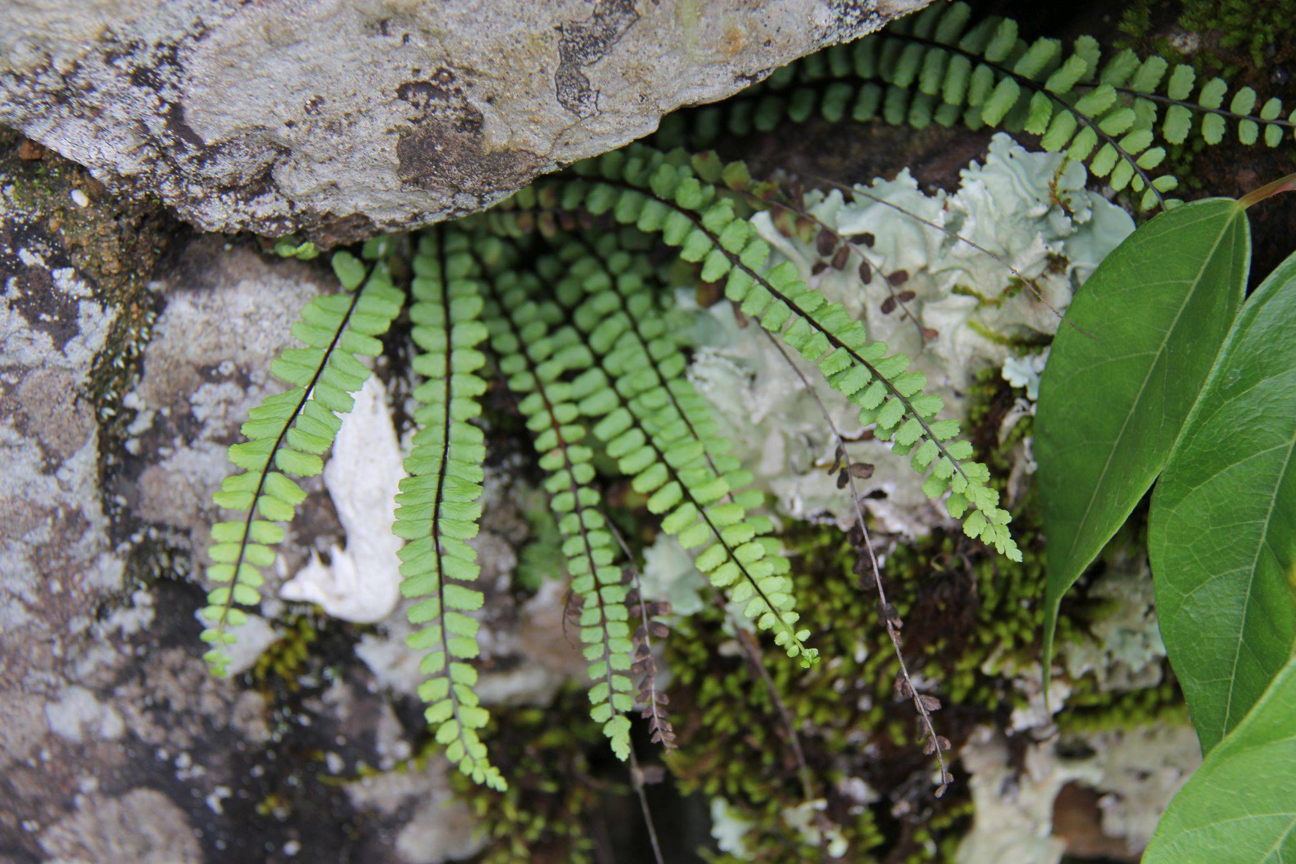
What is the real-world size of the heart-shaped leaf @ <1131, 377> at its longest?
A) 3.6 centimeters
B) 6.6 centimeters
B
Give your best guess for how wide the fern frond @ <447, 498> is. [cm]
1.2 centimeters
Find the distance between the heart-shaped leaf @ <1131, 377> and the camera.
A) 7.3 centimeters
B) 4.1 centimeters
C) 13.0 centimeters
C
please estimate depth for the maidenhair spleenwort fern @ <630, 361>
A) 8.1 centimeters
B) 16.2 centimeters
B
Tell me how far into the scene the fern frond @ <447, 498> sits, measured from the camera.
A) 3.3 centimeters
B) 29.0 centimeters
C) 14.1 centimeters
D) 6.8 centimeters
C
